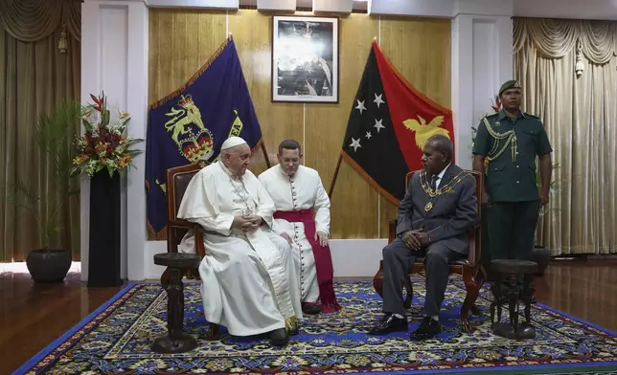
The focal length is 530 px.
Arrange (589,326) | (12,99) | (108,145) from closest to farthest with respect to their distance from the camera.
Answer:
(589,326) → (108,145) → (12,99)

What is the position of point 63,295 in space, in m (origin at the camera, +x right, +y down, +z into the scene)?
(-2.11, 0.93, 4.61)

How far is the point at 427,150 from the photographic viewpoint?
11.7 ft

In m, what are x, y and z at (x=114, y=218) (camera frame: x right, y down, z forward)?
(-1.82, 0.29, 5.02)

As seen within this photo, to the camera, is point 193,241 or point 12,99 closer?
point 193,241

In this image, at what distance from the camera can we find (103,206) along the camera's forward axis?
16.4 ft

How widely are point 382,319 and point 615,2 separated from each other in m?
4.90

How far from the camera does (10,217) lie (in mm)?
5957

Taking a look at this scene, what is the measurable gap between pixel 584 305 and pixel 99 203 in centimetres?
428

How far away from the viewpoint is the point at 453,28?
5.84 m

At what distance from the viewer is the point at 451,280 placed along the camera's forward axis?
17.2ft

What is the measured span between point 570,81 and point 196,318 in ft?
17.8

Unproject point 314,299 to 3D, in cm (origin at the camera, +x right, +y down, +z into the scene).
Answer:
(5, 83, 394)

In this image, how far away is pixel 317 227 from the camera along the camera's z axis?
13.6ft

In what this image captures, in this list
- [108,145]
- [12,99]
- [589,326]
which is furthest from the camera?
[12,99]

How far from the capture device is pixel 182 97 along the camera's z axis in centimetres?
546

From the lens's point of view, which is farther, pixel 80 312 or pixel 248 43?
pixel 248 43

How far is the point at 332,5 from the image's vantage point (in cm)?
565

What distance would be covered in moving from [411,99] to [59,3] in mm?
4006

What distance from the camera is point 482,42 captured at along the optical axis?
5.83 metres

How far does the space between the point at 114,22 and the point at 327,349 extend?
4.04 metres

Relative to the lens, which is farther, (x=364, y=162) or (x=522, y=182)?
(x=364, y=162)

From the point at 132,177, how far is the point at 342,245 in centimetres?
227
